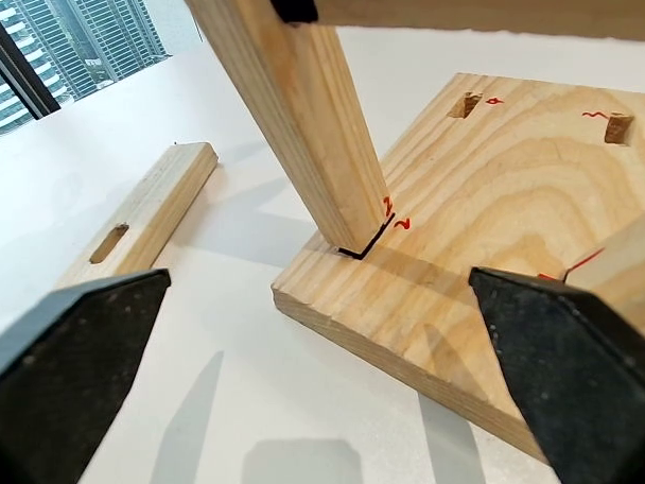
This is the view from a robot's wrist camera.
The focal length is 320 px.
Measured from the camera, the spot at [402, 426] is 12.5 cm away.
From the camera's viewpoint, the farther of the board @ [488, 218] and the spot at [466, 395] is the board @ [488, 218].
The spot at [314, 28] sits 9.3 cm from the camera.
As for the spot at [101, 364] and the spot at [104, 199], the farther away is the spot at [104, 199].
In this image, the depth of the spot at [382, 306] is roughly 13.3 cm.
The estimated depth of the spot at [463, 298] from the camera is 12.8 cm.
